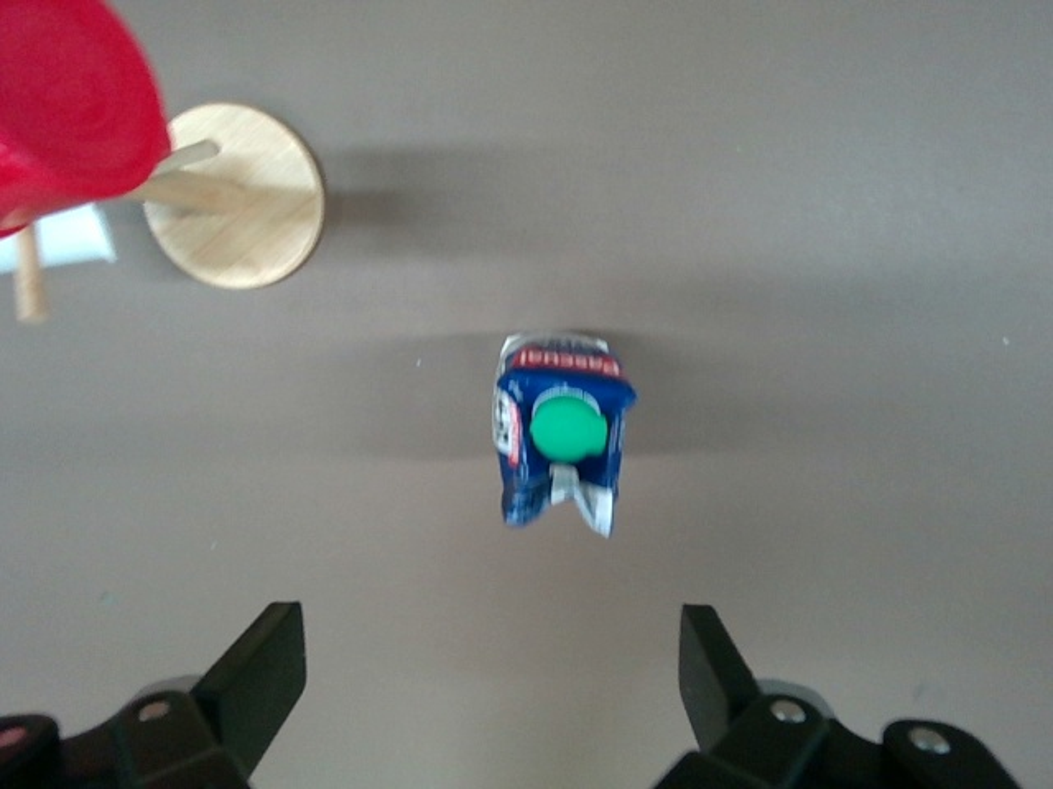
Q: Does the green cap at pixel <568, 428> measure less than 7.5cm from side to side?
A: Yes
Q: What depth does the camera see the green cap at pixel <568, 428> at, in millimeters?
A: 299mm
